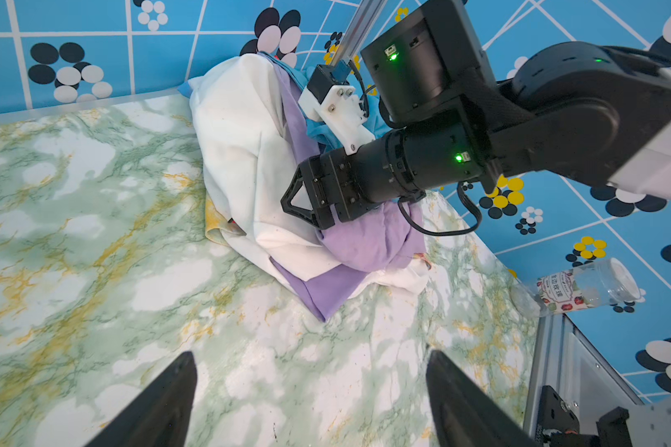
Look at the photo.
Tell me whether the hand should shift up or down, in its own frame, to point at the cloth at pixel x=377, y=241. It's down in the gripper's frame.
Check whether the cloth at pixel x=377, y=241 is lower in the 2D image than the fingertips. No.
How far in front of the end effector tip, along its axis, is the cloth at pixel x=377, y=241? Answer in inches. Around 8.6 in forward.
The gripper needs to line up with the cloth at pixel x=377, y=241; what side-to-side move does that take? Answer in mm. About 85 mm to the right, I think.
